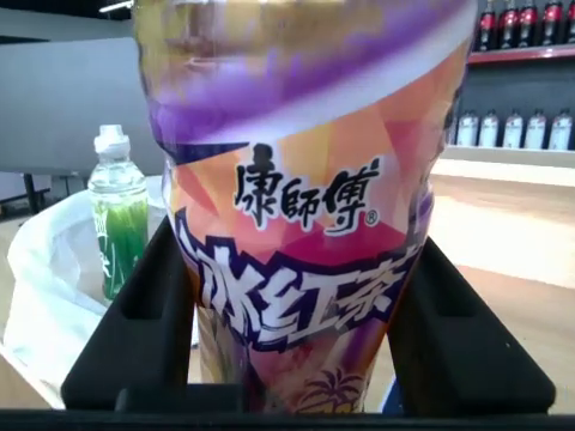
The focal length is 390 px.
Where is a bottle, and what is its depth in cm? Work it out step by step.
Pixel: (117, 180)
Endpoints: (93, 215), (146, 207)
Apparent span = √((146 - 93)² + (215 - 207)²) = 54 px
Actual span ≈ 5.9 cm
Depth = focal length × actual span / apparent span = 390 × 5.9 / 54 = 42.6 cm
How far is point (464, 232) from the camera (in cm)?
58.7
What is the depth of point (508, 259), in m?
0.556
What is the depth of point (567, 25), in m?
1.561
